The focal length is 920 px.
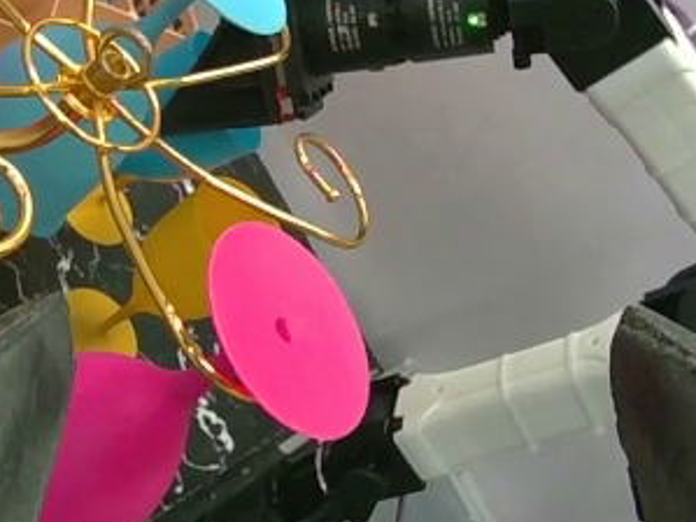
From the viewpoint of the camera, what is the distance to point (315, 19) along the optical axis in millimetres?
488

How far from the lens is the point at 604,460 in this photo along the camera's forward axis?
0.927 meters

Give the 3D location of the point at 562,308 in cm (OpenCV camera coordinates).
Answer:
(21.3, 4.7, 91.4)

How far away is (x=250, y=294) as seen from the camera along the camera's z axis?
11.22 inches

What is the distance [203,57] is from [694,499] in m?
0.329

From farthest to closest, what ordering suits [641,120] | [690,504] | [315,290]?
[641,120]
[315,290]
[690,504]

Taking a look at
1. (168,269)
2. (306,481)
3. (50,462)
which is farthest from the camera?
(306,481)

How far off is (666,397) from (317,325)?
0.192 meters

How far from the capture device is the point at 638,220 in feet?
2.812

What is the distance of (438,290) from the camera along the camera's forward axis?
3.201 feet

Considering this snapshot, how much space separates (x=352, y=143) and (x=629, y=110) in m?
0.523

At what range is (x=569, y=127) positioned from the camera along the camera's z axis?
868 millimetres

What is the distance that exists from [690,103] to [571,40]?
0.077 m

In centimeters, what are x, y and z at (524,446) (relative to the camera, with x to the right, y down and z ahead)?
(12.3, 12.8, 64.1)

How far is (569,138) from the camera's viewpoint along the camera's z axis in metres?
0.870

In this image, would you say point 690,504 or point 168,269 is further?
point 168,269

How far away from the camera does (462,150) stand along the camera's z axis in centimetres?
92.5

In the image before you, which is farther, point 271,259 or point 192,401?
point 192,401

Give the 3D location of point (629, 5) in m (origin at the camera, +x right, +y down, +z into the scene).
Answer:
(0.142, -0.128, 0.452)

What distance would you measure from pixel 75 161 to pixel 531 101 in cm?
54.7

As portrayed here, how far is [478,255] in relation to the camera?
0.943 m

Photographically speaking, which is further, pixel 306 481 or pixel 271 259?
pixel 306 481

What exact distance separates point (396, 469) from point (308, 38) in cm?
32.7
